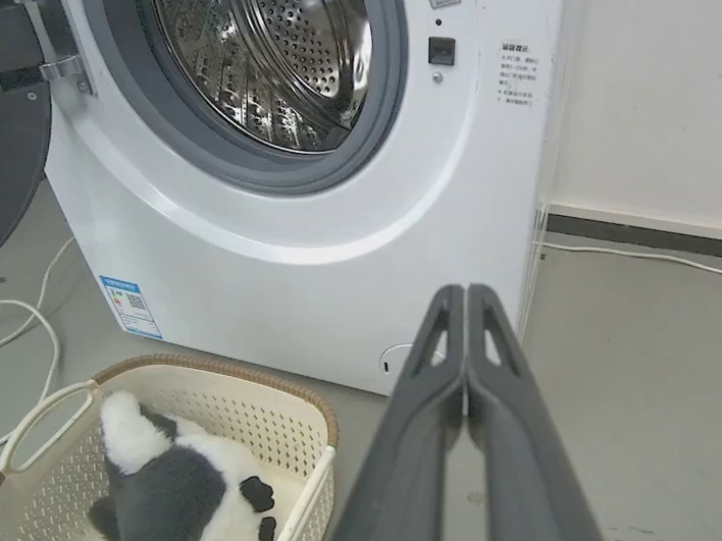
Q1. I need to know if the spot at pixel 720,108 is closer than 0.4 m to the camera.
A1. Nope.

Q2. Which one's nearer, the spot at pixel 606,485 or the spot at pixel 605,266?
A2. The spot at pixel 606,485 is nearer the lens.

Q3. Need the farther of the spot at pixel 139,263 and the spot at pixel 106,118 from the camera.
A3. That's the spot at pixel 139,263.

Q4. Guess how far the spot at pixel 214,161 is from the lens. I need it in meters.
A4. The spot at pixel 214,161 sits about 0.595 m away.

Q5. what is distance of the spot at pixel 356,445 to the camera
I need it in meters.
A5. 0.658 m or so.

